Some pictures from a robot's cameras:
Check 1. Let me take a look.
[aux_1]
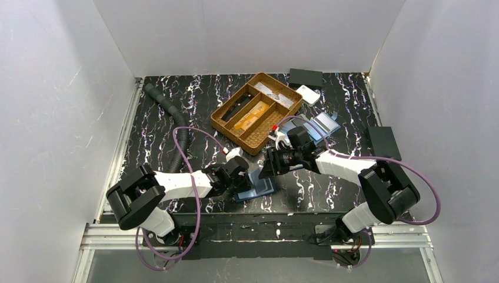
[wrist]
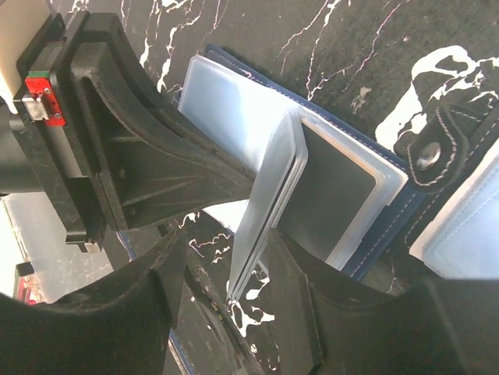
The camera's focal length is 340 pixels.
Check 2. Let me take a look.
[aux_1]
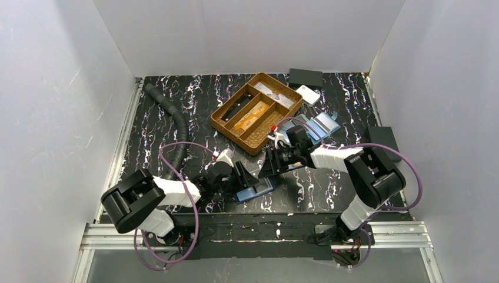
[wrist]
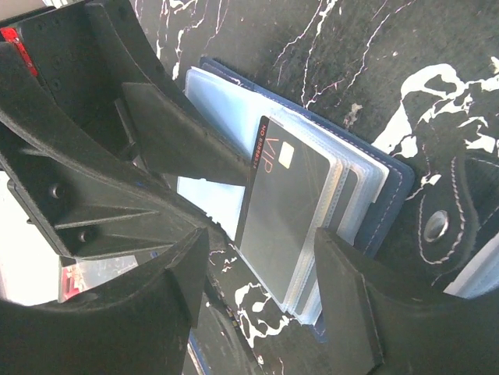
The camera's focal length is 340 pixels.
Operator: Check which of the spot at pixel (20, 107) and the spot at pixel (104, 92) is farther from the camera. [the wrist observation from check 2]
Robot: the spot at pixel (104, 92)
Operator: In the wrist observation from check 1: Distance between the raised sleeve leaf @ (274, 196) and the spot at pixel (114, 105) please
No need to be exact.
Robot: 8 centimetres
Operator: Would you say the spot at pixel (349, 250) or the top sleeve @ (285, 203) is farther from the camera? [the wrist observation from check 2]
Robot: the top sleeve @ (285, 203)
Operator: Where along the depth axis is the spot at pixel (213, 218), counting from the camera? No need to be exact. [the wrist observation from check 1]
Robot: 25 centimetres
